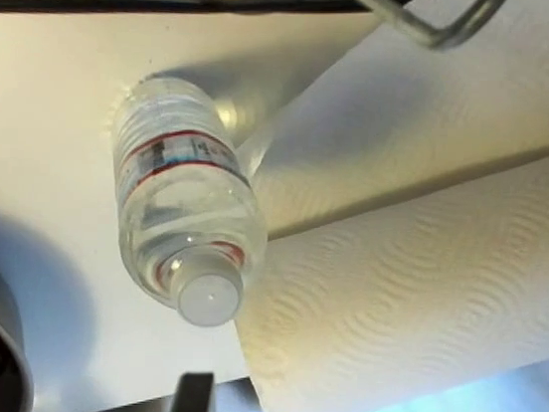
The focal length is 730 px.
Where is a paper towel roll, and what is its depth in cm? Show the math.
Pixel: (473, 280)
Edge pixels: (453, 187), (508, 368)
Apparent size = sqrt((508 - 453)^2 + (368 - 187)^2) = 189 px
Real size: about 11.8 cm
Depth = focal length * real size / apparent size = 730 * 11.8 / 189 = 45.6 cm
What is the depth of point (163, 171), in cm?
30.7
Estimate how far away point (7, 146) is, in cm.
42.3
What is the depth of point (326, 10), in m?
0.413
